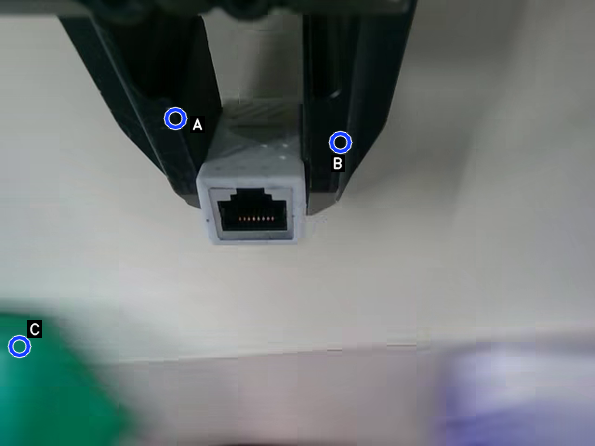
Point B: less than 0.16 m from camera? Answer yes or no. Yes
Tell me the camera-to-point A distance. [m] 0.06 m
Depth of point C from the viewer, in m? 0.15 m
